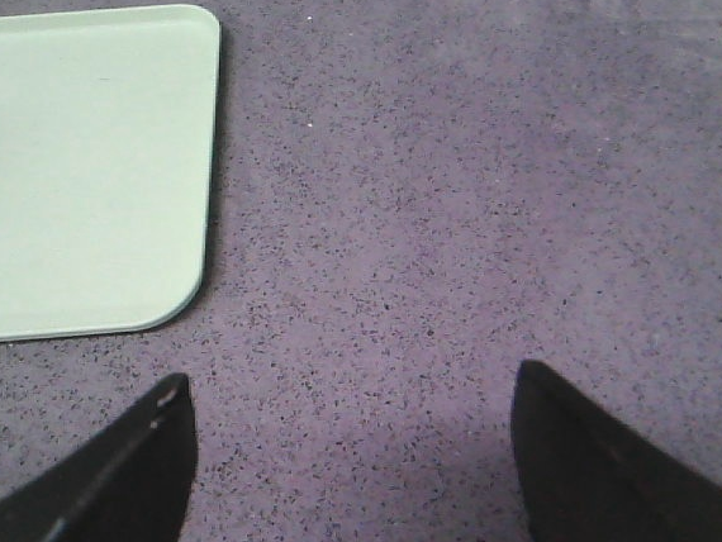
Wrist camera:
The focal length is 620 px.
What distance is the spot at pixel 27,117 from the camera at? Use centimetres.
41.7 centimetres.
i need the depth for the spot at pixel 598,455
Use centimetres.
8.3 centimetres.
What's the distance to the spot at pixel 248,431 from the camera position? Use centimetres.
30.6 centimetres.
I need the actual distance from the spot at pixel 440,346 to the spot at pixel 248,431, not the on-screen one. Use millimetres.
105 millimetres.
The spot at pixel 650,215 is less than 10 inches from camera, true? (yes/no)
No.
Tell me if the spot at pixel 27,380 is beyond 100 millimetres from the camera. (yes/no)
Yes.
